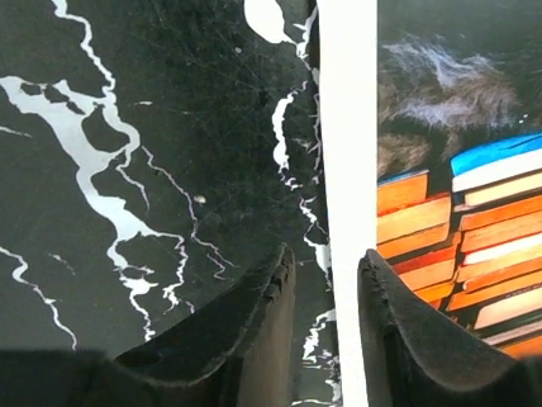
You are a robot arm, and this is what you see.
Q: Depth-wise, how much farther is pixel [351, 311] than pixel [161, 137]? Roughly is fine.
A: approximately 74mm
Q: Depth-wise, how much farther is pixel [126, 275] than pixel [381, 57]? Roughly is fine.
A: approximately 47mm
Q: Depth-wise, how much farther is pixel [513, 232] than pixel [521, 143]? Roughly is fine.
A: approximately 33mm
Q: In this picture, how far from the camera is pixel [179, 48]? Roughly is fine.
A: approximately 133mm
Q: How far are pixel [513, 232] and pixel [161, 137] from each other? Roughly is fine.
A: approximately 138mm
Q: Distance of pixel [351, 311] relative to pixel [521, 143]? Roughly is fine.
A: approximately 96mm
